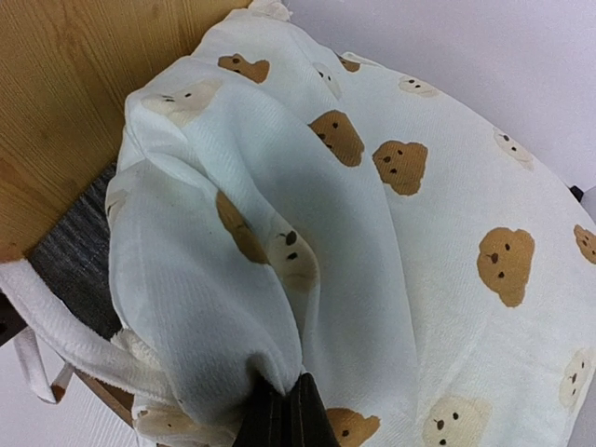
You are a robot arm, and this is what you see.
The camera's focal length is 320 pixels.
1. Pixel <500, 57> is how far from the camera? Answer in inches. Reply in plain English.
Estimated at 12.6 inches.
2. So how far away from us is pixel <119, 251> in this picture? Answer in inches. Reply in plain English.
Maybe 3.4 inches.
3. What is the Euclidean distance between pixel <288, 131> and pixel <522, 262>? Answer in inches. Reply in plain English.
Estimated: 5.8 inches.
